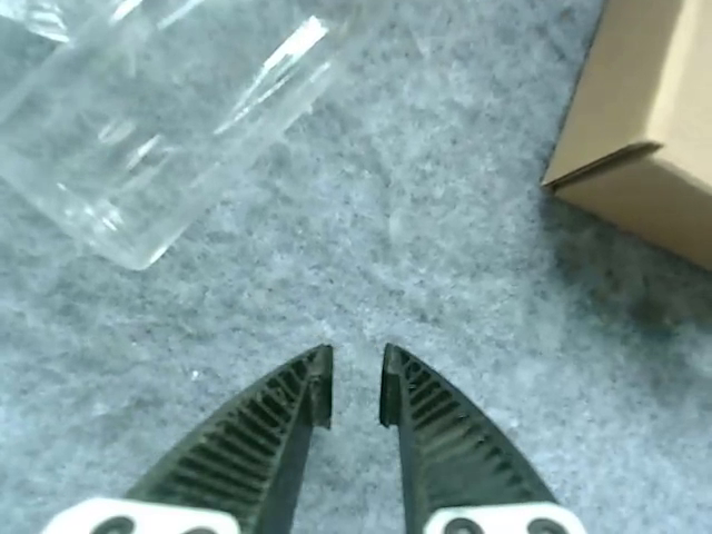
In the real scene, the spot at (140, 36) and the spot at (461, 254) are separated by 10 cm, point to point.
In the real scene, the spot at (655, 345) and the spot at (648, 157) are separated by 7 cm, point to point.
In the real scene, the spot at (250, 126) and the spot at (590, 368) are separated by 12 cm, point to point.
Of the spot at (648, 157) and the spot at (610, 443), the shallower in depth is the spot at (648, 157).
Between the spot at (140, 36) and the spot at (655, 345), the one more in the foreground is the spot at (140, 36).
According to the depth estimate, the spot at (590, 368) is 15 cm from the camera.
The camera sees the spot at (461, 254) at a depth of 14 cm.
